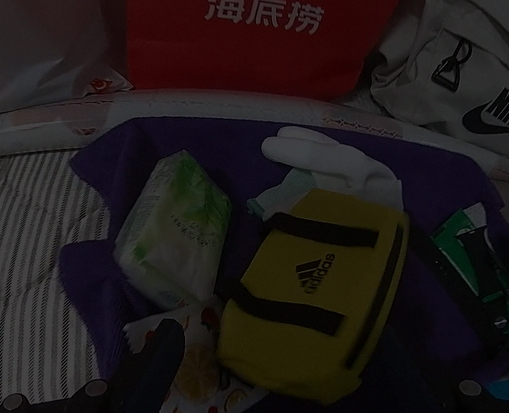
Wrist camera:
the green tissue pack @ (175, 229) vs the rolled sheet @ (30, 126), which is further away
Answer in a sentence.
The more distant is the rolled sheet.
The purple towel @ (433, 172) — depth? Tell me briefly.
262 millimeters from the camera.
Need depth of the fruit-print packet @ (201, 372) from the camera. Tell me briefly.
Roughly 131 millimeters.
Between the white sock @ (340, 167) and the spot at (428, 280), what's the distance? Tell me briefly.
Around 117 millimeters.
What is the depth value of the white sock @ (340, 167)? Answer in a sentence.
The depth is 194 millimeters.
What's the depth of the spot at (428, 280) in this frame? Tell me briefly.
Looks like 215 millimeters.
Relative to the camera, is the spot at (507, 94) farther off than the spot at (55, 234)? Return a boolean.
True
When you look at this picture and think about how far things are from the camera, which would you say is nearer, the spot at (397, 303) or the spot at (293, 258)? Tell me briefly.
Looks like the spot at (293, 258).
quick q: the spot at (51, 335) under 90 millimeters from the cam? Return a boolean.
False
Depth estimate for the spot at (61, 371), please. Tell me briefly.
Estimated at 136 millimeters.
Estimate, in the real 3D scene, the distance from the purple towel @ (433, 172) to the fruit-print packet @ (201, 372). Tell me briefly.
About 258 millimeters.
